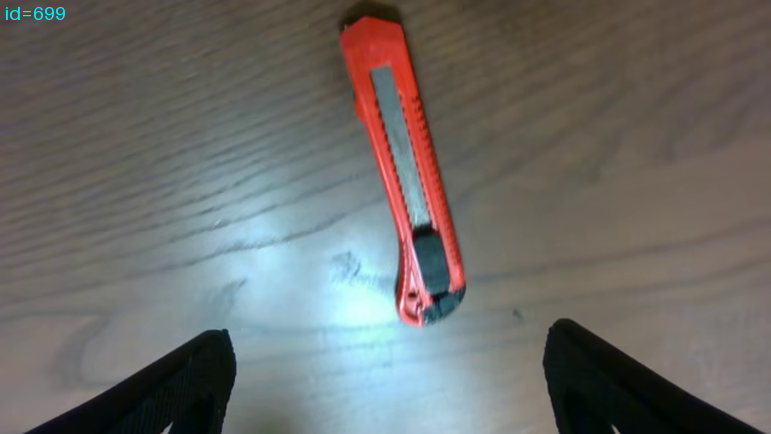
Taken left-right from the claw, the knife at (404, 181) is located 0.9 cm to the right.
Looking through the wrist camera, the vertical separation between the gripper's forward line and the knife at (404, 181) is 1.4 cm up.
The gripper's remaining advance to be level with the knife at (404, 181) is 9.0 cm.
